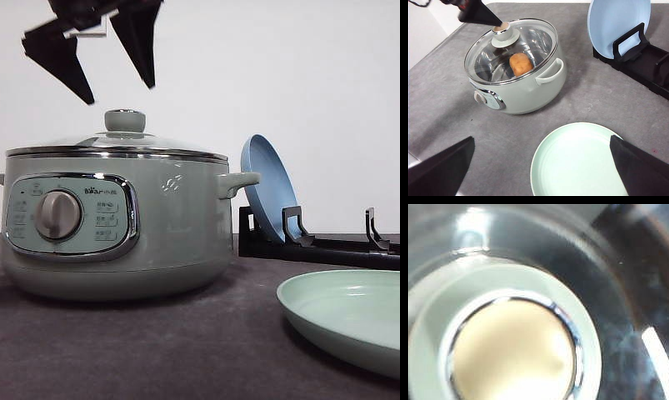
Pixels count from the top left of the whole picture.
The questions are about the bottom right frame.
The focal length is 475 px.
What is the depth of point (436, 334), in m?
0.16
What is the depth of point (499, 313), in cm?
15.1
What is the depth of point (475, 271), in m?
0.17
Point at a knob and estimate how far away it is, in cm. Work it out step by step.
Position in the image: (507, 359)
Endpoints: (451, 363), (575, 363)
Size in pixels = 575 - 451 = 124 px
Physical size ≈ 3.9 cm
Depth = focal length · physical size / size in pixels = 475 · 3.9 / 124 = 14.9 cm
